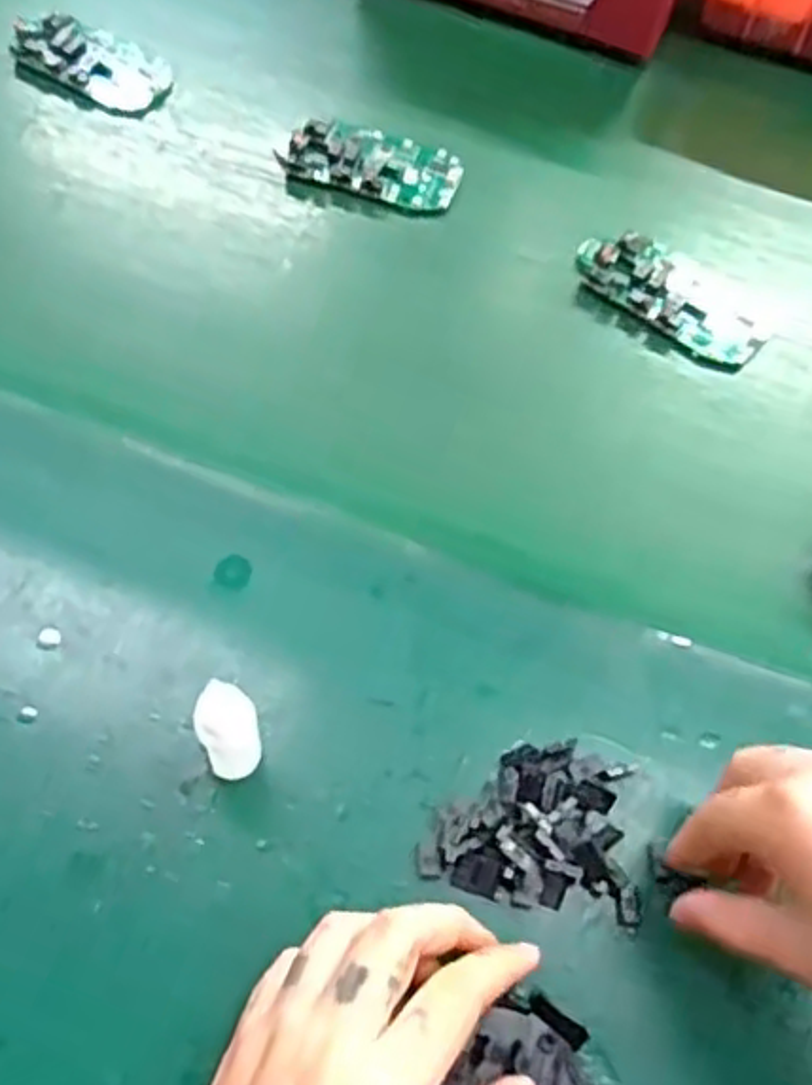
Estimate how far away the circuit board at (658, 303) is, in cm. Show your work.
Endpoints: (583, 241), (757, 355)
Actual span ≈ 10.1 cm
Apparent span = sqrt((757 - 583)^2 + (355 - 241)^2) = 208 px
Focal length ≈ 1060 px
Depth = focal length * actual span / apparent span = 1060 * 10.1 / 208 = 51.5 cm
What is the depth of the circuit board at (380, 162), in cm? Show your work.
Endpoints: (277, 151), (453, 200)
Actual span ≈ 9.6 cm
Apparent span = sqrt((453 - 277)^2 + (200 - 151)^2) = 183 px
Depth = focal length * actual span / apparent span = 1060 * 9.6 / 183 = 55.6 cm
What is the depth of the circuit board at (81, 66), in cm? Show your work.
Endpoints: (12, 30), (165, 100)
Actual span ≈ 9.4 cm
Apparent span = sqrt((165 - 12)^2 + (100 - 30)^2) = 168 px
Depth = focal length * actual span / apparent span = 1060 * 9.4 / 168 = 59.3 cm
